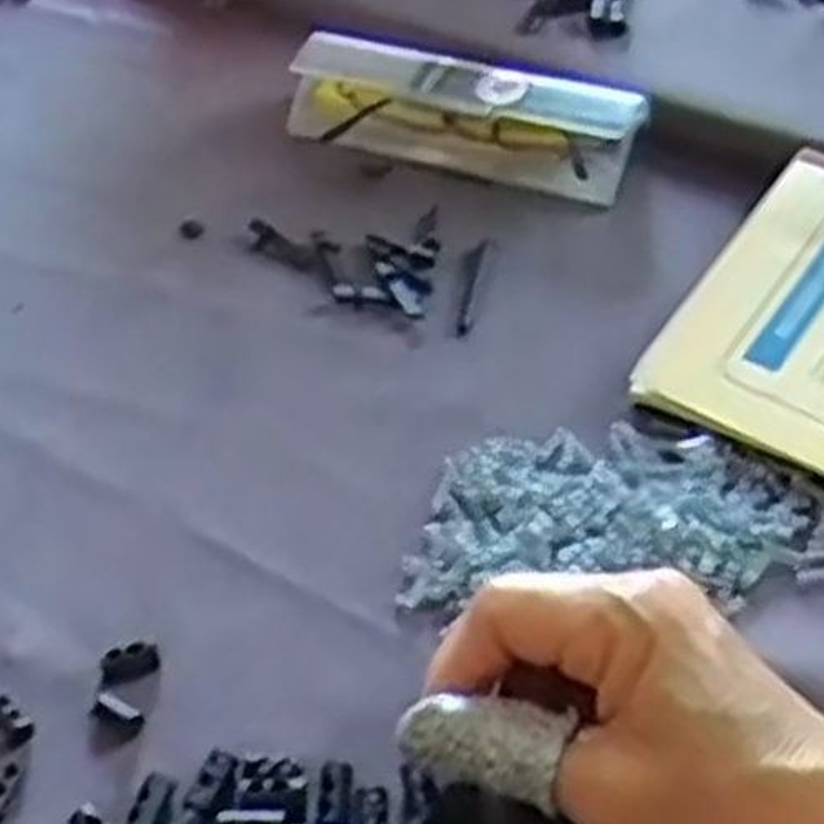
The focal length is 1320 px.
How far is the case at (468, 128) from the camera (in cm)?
56.6
